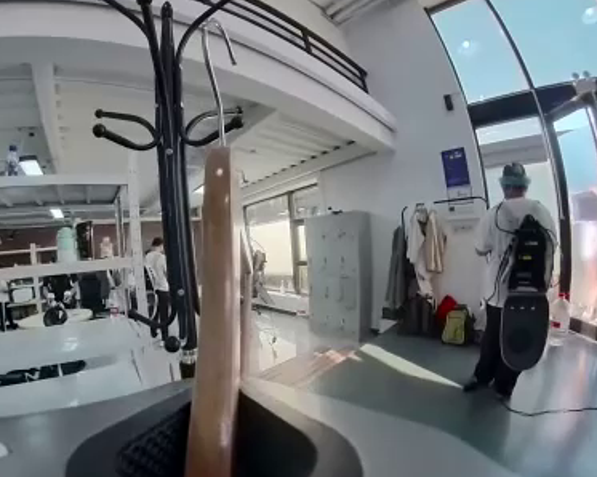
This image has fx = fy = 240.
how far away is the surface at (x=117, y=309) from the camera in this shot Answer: 48.5 inches.
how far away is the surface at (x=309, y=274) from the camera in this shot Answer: 144.1 inches.
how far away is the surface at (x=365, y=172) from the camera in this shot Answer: 140.1 inches.
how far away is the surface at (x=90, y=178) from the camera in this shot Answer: 33.2 inches.
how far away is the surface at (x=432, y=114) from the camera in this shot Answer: 114.7 inches.
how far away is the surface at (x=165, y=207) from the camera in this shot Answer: 14.3 inches.
